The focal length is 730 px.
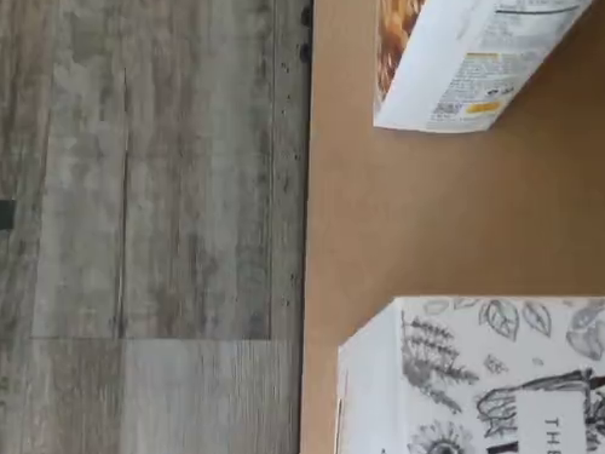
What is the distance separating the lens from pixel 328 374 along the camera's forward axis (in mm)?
340

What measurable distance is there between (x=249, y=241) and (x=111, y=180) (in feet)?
0.294

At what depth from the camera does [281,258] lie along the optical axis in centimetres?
42.7

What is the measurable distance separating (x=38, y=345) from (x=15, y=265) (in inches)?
1.90

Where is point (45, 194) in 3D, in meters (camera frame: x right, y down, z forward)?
(-0.151, -0.019, 0.429)

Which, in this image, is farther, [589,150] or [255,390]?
[255,390]

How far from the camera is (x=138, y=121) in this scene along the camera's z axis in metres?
0.442

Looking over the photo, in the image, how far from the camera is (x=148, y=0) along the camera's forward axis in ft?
1.513

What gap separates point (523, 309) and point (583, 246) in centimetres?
21.1

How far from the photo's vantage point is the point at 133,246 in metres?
0.424

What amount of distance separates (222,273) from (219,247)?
0.015 metres

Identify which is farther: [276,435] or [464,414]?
[276,435]

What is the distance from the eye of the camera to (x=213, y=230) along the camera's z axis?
429 millimetres

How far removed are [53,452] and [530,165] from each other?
29.4 cm

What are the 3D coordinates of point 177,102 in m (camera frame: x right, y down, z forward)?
(-0.076, -0.076, 0.446)

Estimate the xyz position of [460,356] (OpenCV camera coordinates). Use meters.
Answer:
(0.035, 0.029, 0.163)

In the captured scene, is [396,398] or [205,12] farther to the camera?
[205,12]

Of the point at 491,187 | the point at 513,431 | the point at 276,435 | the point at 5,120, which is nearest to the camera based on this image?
the point at 513,431

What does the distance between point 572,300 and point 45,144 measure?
0.350m

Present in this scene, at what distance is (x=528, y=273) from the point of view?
0.354 meters

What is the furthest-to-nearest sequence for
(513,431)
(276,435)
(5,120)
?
1. (5,120)
2. (276,435)
3. (513,431)

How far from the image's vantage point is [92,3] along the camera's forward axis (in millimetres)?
459

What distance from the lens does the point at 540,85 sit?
375 millimetres
